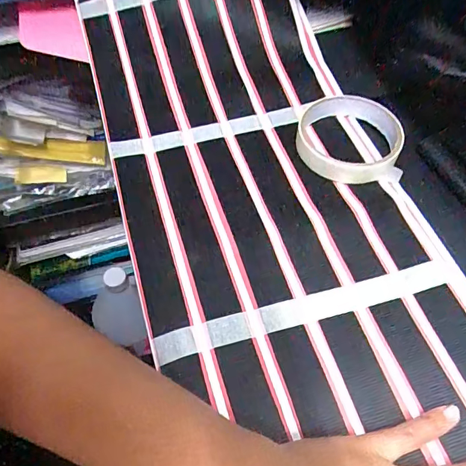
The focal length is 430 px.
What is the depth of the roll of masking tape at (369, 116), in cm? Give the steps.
Endpoints: (295, 139), (404, 139)
True size: about 9.1 cm
Apparent size = 404 - 295 = 109 px
Depth = focal length * true size / apparent size = 430 * 9.1 / 109 = 35.9 cm
